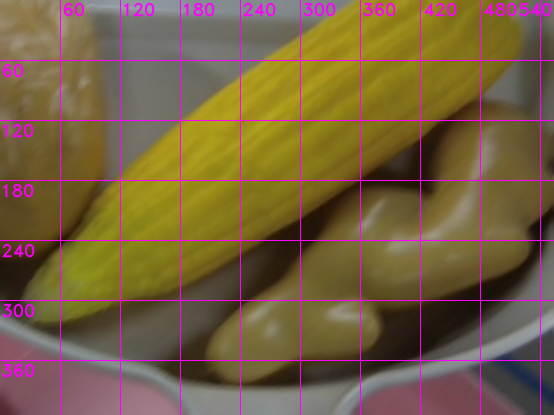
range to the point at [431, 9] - 7 in
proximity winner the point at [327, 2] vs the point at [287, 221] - The point at [287, 221]
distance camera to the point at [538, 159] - 8 in
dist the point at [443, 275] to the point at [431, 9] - 3 in
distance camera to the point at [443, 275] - 7 in
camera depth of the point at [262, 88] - 7 in
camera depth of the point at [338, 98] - 7 in
